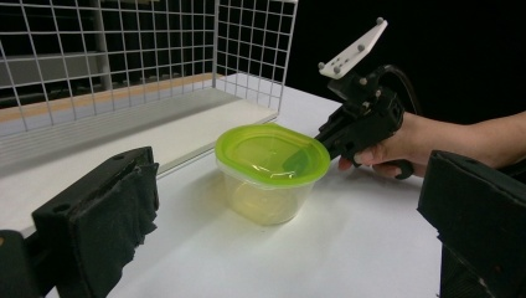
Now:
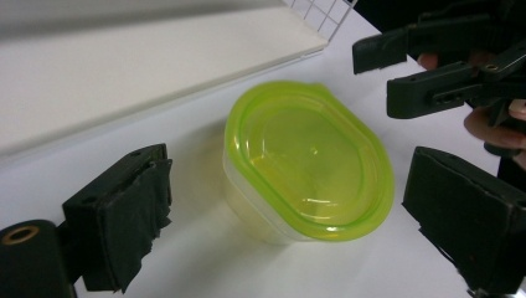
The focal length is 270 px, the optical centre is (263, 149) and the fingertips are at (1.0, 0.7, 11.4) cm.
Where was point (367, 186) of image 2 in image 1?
[311, 161]
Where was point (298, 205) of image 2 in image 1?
[266, 178]
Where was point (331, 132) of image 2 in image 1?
[281, 144]
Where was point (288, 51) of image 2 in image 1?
[248, 122]
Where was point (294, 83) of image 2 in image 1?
[252, 125]
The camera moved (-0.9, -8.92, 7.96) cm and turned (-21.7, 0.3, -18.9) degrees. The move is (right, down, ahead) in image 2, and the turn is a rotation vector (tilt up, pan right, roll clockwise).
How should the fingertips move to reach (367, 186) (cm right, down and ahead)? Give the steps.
Same point in image 1: (311, 161)
Lens distortion: small
Without the rotation = (311, 161) rotated by (21.7, -0.3, 18.9) degrees = (322, 73)
Parallax in y = 73 - 186 = -113 px
Pixels from centre = 73 - 149 = -76 px
Depth = (focal length × move down - pixels from centre × move ahead) / parallax = (270 × (-8.92) - (-76) × 7.96) / (-113) = (-2408.4 - (-604.96)) / (-113) = -1803.44 / (-113) = 16.0 cm
Right of the camera = (x - centre x) × depth / focal length = (367 - 263) × 16.0 / 270 = 6.2 cm
Down from the camera = (y - centre y) × depth / focal length = (186 - 149) × 16.0 / 270 = 2.2 cm
From the fingertips = (right, down, depth) - fingertips = (6.2, 2.2, 16.0) - (1.0, 0.7, 11.4) = (5.2, 1.5, 4.6) cm
Would the fingertips close on that exact spot? no
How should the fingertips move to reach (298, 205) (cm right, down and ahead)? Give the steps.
Same point in image 1: (266, 178)
Lens distortion: small
Without the rotation = (266, 178) rotated by (21.7, -0.3, 18.9) degrees = (272, 75)
Parallax in y = 75 - 205 = -130 px
Pixels from centre = 75 - 149 = -74 px
Depth = (focal length × move down - pixels from centre × move ahead) / parallax = (270 × (-8.92) - (-74) × 7.96) / (-130) = (-2408.4 - (-589.04)) / (-130) = -1819.36 / (-130) = 14.0 cm
Right of the camera = (x - centre x) × depth / focal length = (298 - 263) × 14.0 / 270 = 1.8 cm
Down from the camera = (y - centre y) × depth / focal length = (205 - 149) × 14.0 / 270 = 2.9 cm
From the fingertips = (right, down, depth) - fingertips = (1.8, 2.9, 14.0) - (1.0, 0.7, 11.4) = (0.8, 2.2, 2.6) cm
Would the fingertips close on that exact spot? no
